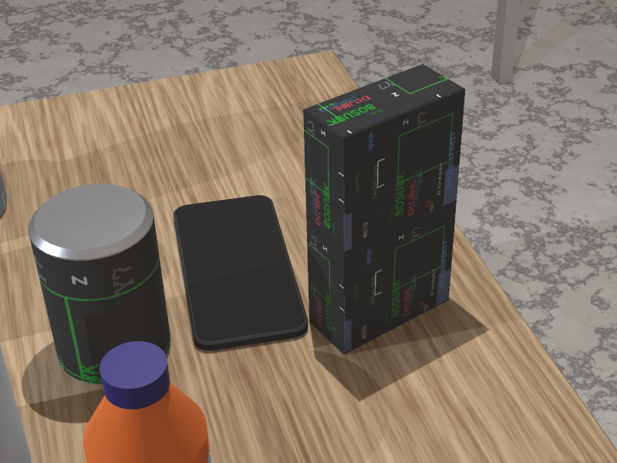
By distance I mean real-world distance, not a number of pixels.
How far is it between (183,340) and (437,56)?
1.873 meters

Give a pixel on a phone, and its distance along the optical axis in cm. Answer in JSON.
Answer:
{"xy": [237, 274], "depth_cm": 73.5}

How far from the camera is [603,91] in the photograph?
7.601 feet

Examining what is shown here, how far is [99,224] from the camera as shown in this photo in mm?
614

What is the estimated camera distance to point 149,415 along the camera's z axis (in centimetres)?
46.8

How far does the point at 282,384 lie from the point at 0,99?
1.858 m

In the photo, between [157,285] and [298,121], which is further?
[298,121]

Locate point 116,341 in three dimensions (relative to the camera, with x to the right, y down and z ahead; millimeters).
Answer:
(-117, 67, 637)

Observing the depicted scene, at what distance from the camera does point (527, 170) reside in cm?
207.6

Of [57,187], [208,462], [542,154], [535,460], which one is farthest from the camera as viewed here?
[542,154]

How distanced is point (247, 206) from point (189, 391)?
0.618 feet

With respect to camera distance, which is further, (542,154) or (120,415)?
(542,154)

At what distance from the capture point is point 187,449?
479 mm

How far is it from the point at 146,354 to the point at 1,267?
1.071 ft

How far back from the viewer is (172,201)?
82.1 centimetres

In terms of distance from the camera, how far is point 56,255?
59.8cm

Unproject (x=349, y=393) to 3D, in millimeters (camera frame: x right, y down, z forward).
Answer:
(26, 101, 653)

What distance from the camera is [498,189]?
6.652 feet
